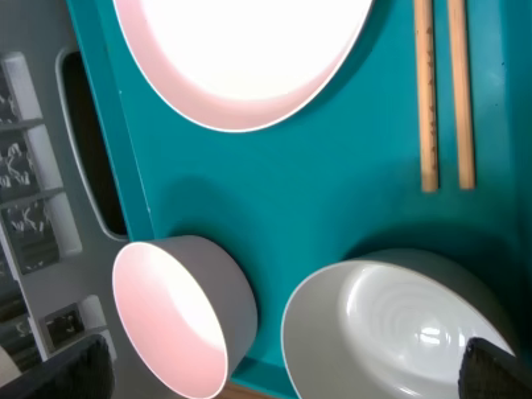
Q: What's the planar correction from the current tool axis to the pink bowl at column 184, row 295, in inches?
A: 3.3 inches to the left and 5.7 inches down
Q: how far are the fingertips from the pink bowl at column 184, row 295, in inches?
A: 10.7 inches
